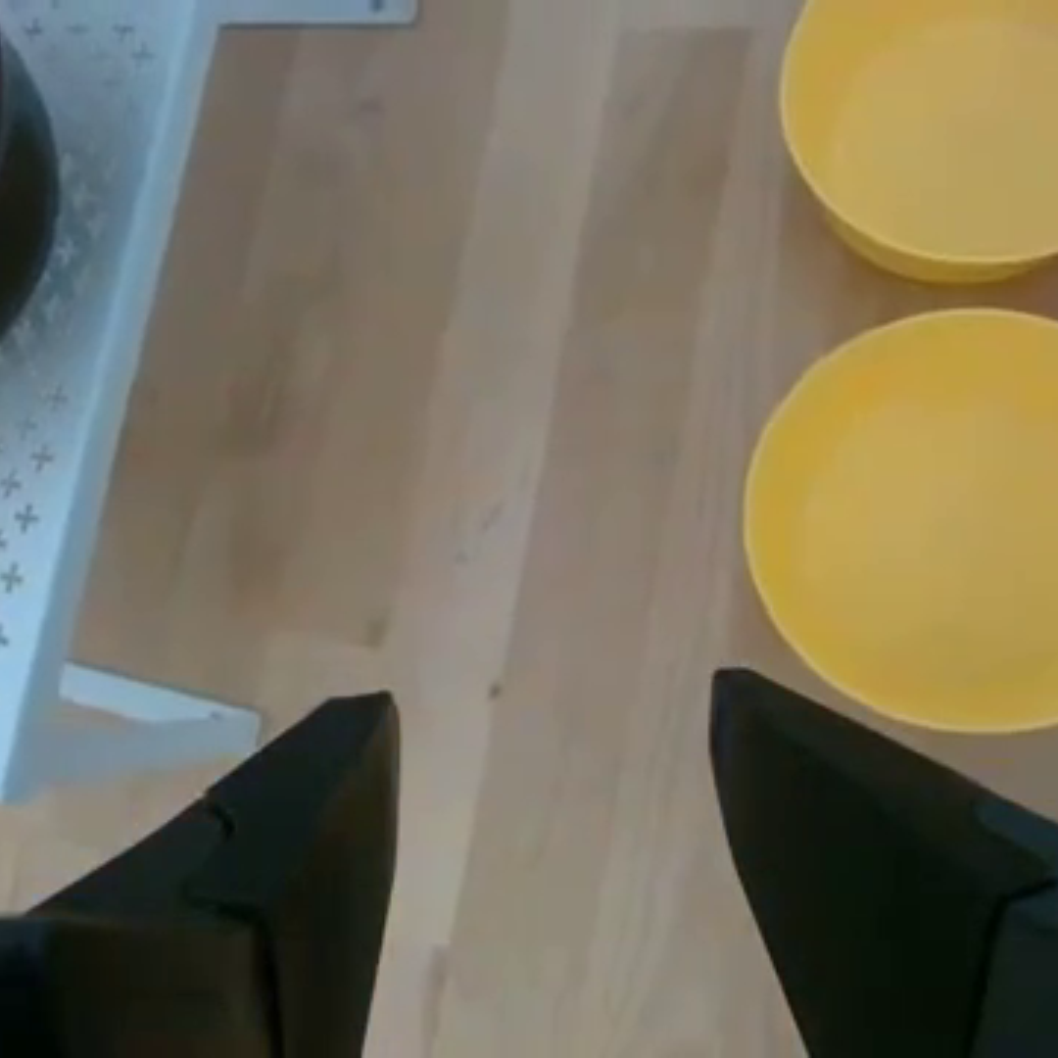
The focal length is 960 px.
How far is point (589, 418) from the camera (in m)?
0.359
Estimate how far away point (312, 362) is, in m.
0.397
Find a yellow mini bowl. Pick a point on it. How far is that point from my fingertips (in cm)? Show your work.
Where the fingertips would meet: at (545, 705), depth ≈ 11.0 cm
Yellow mini bowl: at (983, 509), depth ≈ 30.5 cm
Forward = object depth - fingertip depth = 30.5 - 11.0 = 19.5 cm
Right of the fingertips ≈ 16.0 cm
Down from the fingertips ≈ -2.9 cm
Straight-line distance = √(forward² + right² + down²) = √(19.5² + 16.0² + (-2.9)²) = 25.4 cm
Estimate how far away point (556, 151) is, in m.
0.377
